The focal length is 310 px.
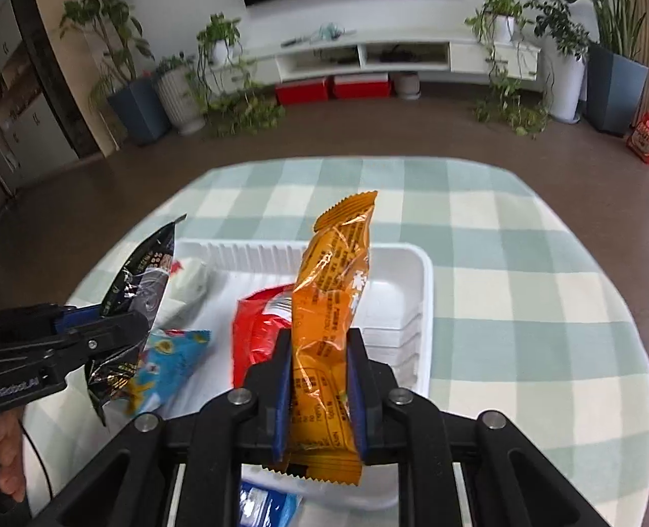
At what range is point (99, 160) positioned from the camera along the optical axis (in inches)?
89.15

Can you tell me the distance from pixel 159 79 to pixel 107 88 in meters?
0.715

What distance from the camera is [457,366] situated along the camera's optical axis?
0.205m

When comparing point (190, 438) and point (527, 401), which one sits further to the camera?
point (527, 401)

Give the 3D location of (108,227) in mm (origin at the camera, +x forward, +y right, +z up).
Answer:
(1383, -1170, 194)

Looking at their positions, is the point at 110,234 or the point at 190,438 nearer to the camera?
the point at 190,438

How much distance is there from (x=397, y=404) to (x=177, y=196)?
0.448m

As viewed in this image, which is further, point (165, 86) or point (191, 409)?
point (165, 86)

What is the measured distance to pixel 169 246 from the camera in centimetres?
19.1

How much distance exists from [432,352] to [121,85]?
270.0cm

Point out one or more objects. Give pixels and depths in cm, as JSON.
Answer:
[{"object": "blue packet", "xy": [170, 359], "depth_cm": 21.0}, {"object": "round table", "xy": [519, 273], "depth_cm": 24.2}]

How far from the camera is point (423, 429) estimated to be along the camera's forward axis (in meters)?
0.063

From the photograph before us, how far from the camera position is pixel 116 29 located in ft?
4.444

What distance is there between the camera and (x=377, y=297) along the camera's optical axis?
0.845 feet

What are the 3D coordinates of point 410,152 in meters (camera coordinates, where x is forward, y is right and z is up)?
(1.254, 0.377, 0.482)

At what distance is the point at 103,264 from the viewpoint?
366mm

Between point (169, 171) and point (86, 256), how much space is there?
0.698 metres

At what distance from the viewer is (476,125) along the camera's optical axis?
1.327m
